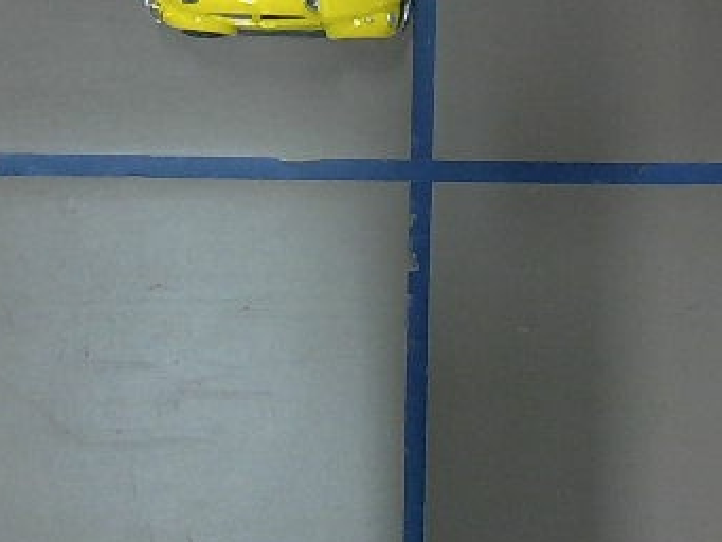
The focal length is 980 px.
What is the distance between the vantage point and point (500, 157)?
1.456ft

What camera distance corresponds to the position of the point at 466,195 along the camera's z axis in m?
0.45

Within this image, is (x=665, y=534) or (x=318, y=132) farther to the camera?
(x=665, y=534)

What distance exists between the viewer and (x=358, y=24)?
421 millimetres

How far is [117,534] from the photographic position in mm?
478

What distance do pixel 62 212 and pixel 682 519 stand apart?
0.33 metres

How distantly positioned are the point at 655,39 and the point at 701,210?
0.269 feet

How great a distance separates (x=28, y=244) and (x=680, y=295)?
0.30 metres

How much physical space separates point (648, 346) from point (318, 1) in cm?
22.0

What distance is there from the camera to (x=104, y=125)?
0.45 metres

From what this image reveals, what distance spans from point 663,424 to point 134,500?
0.26 metres

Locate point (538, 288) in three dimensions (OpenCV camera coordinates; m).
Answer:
(0.083, 0.008, 0.454)

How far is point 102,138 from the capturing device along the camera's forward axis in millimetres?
446

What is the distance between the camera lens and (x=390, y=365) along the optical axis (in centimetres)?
46.1

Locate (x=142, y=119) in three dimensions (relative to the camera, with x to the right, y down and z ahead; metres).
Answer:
(-0.097, -0.068, 0.445)

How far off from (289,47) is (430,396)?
0.571 feet

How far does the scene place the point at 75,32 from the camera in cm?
43.9

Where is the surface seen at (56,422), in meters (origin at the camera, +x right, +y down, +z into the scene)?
(-0.141, 0.070, 0.469)

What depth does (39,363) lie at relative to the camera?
0.46 m
